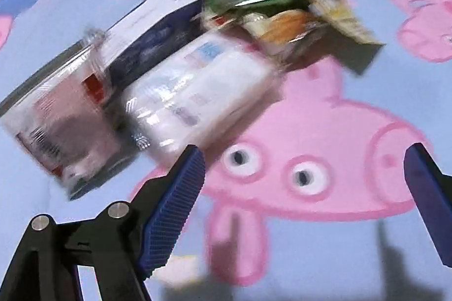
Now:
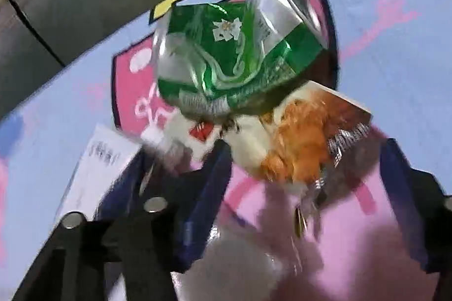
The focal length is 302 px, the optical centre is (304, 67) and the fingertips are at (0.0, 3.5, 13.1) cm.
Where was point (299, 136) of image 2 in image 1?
[285, 25]
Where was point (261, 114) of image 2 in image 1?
[264, 14]
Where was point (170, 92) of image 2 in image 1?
out of view
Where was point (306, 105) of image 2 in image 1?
[291, 14]
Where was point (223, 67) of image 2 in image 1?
out of view
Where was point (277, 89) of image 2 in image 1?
[275, 6]
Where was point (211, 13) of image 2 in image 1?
out of view
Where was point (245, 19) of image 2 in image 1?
out of view
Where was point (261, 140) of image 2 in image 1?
[261, 25]
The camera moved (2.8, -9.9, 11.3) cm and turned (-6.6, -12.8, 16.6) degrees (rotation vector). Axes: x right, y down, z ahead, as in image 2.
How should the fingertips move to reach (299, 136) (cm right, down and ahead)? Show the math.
In image 1: (285, 25)
Lens distortion: small
Without the rotation = (285, 25) rotated by (6.6, 12.8, -16.6) degrees = (336, -14)
Disparity in y = -14 - 136 = -150 px
Pixels from centre = -14 - 67 = -81 px
Depth = (focal length · move down - pixels from centre · move ahead) / disparity = (302 · (-9.9) - (-81) · 11.3) / (-150) = (-2989.8 - (-915.3)) / (-150) = -2074.5 / (-150) = 13.8 cm
Right of the camera = (x - centre x) · depth / focal length = (299 - 304) · 13.8 / 302 = -0.2 cm
Down from the camera = (y - centre y) · depth / focal length = (136 - 67) · 13.8 / 302 = 3.2 cm
Offset = (right, down, depth) - fingertips = (-0.2, 3.2, 13.8) - (0.0, 3.5, 13.1) = (-0.2, -0.3, 0.7) cm
Is that point where the fingertips would close? maybe
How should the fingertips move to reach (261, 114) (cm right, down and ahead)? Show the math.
In image 1: (264, 14)
Lens distortion: small
Without the rotation = (264, 14) rotated by (6.6, 12.8, -16.6) degrees = (312, -17)
Disparity in y = -17 - 114 = -131 px
Pixels from centre = -17 - 67 = -84 px
Depth = (focal length · move down - pixels from centre · move ahead) / disparity = (302 · (-9.9) - (-84) · 11.3) / (-131) = (-2989.8 - (-949.2)) / (-131) = -2040.6 / (-131) = 15.6 cm
Right of the camera = (x - centre x) · depth / focal length = (261 - 304) · 15.6 / 302 = -2.2 cm
Down from the camera = (y - centre y) · depth / focal length = (114 - 67) · 15.6 / 302 = 2.4 cm
Offset = (right, down, depth) - fingertips = (-2.2, 2.4, 15.6) - (0.0, 3.5, 13.1) = (-2.2, -1.1, 2.5) cm
Is that point where the fingertips would close? no
